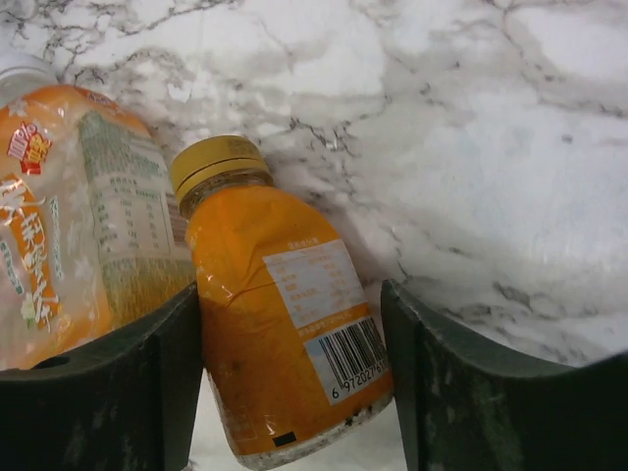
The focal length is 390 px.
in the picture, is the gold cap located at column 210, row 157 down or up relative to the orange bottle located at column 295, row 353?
Up
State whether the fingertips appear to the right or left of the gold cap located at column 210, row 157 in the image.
Right
